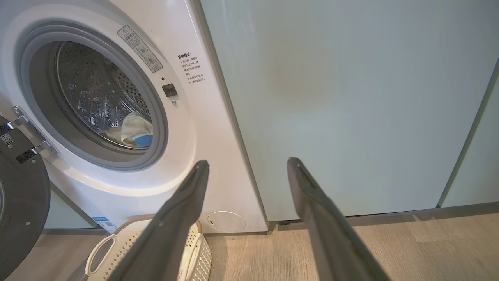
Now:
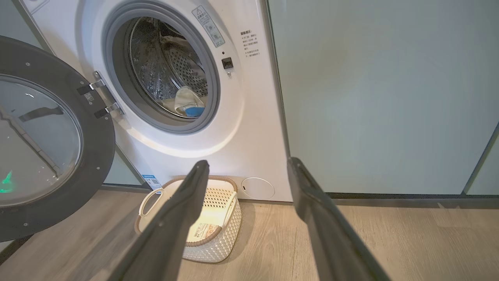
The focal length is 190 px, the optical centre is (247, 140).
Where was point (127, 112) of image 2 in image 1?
[61, 150]
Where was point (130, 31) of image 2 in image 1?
[54, 56]
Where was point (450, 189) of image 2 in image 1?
[426, 203]
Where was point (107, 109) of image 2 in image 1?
[34, 150]
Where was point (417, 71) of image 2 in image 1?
[382, 90]
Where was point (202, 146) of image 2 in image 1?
[157, 182]
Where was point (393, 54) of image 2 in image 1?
[355, 73]
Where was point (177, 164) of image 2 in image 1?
[131, 204]
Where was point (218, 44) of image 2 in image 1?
[155, 69]
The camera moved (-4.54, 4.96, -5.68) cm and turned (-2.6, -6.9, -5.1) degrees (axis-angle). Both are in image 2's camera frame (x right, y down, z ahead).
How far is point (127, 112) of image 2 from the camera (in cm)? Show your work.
Same point in image 1: (61, 150)
Lens distortion: too large to triangulate
Depth ≈ 57.1 cm
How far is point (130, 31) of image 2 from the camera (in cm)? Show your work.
Same point in image 1: (54, 56)
Lens distortion: too large to triangulate
Depth ≈ 47.5 cm
